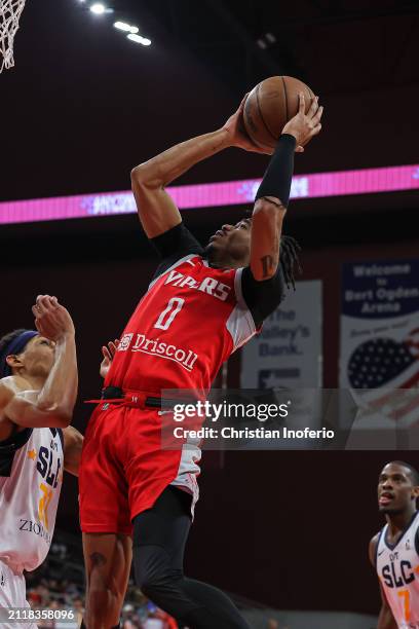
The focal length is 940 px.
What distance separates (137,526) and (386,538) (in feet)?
13.2

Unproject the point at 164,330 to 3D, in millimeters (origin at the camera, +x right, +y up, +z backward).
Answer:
(-161, -57, -3381)

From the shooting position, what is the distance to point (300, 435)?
6.30 metres

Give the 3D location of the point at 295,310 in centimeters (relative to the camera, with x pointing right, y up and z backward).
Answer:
(121, 5, -1316)

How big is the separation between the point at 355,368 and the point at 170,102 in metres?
5.07

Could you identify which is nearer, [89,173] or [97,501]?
[97,501]

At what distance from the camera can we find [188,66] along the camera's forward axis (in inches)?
560

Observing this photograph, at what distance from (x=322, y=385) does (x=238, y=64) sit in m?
4.63

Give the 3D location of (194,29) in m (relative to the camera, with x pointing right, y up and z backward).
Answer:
(-0.20, 3.82, -12.55)

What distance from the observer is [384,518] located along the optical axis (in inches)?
485

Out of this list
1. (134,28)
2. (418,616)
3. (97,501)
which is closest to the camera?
(97,501)

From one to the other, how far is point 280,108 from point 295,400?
5214mm

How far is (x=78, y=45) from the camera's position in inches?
576

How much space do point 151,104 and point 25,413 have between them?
457 inches

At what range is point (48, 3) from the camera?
1452cm

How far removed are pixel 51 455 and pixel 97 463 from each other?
674 mm

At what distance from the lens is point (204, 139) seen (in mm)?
3672

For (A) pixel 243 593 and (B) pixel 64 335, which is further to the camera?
(A) pixel 243 593

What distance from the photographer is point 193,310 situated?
3434mm

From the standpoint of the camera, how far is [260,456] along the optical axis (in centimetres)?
1331

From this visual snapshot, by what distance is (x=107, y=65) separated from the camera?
14578 mm

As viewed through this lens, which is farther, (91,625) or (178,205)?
(178,205)

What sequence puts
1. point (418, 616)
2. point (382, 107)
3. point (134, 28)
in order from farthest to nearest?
point (382, 107)
point (134, 28)
point (418, 616)
